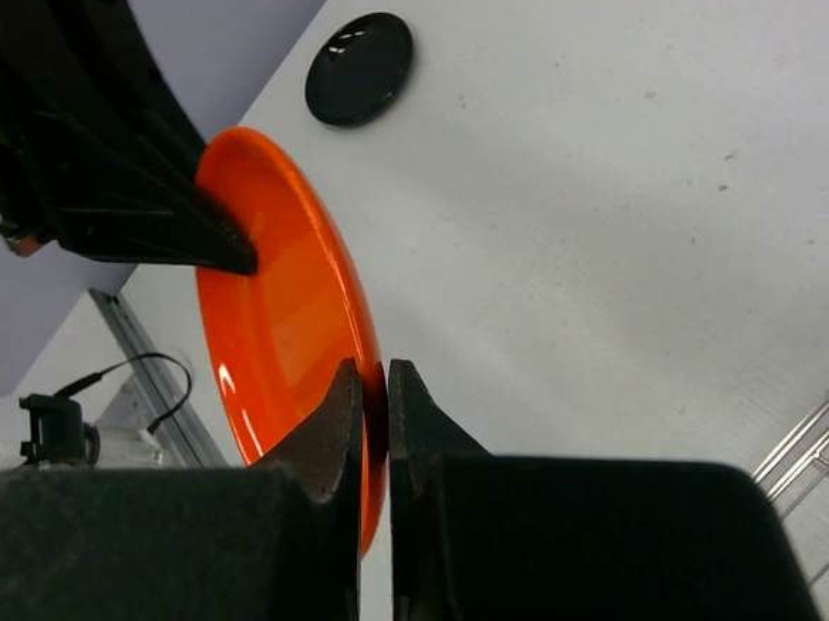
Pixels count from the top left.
Locate the orange plate and estimate the distance from the camera (cm). 282,324, 22.1 cm
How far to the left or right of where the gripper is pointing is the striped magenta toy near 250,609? I can't find the striped magenta toy in this picture.
